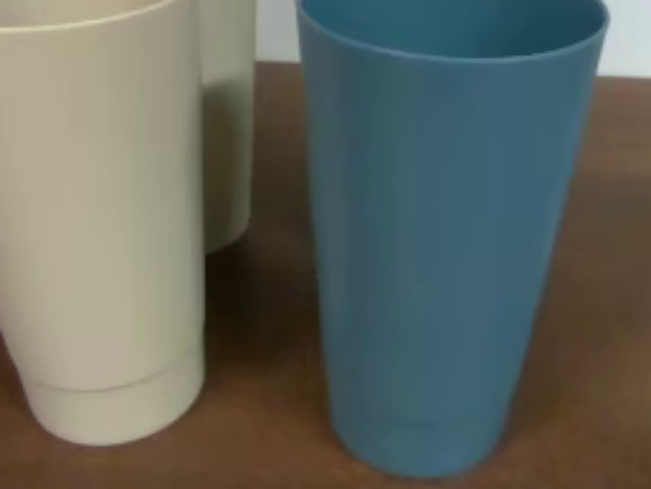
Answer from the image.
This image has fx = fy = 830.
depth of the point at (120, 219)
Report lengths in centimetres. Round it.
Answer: 26 centimetres or so.
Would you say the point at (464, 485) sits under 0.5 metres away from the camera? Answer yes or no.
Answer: yes
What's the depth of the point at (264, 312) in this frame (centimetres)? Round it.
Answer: About 38 centimetres.
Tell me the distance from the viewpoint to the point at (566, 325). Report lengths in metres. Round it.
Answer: 0.37 metres from the camera.
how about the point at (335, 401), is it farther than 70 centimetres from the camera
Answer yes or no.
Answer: no
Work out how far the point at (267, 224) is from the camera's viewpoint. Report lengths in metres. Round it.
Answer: Looks like 0.44 metres.
